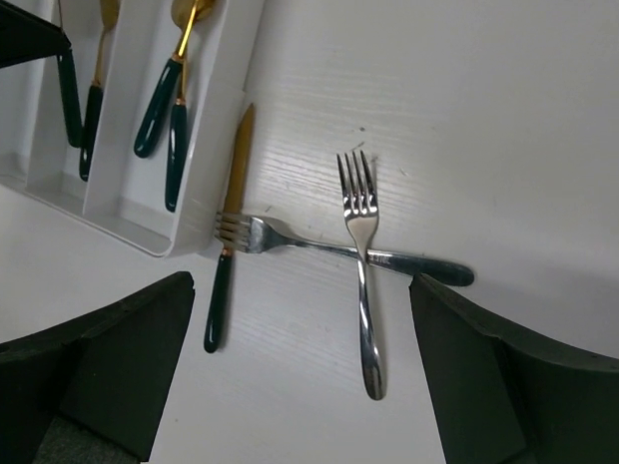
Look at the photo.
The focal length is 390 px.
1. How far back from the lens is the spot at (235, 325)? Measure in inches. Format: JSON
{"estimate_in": 12.2}
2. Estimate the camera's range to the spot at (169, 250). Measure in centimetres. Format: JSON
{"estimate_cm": 27.8}
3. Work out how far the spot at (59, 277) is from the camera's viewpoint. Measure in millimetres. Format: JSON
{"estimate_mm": 401}
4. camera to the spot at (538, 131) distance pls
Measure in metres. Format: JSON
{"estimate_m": 0.213}
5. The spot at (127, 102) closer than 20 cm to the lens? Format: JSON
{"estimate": false}
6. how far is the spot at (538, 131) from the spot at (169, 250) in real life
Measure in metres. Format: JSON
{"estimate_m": 0.245}
